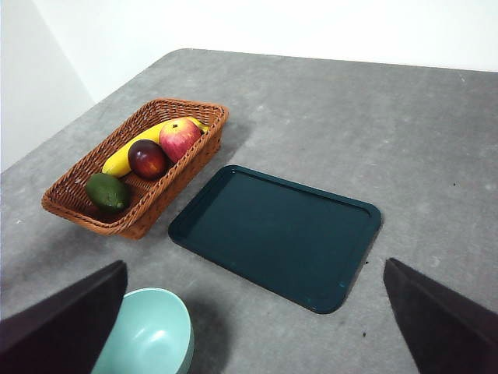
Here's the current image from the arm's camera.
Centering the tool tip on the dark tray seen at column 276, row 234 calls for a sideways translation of 2.8 cm right.
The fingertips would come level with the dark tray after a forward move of 31.2 cm.
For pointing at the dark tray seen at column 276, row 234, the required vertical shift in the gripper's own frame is down.
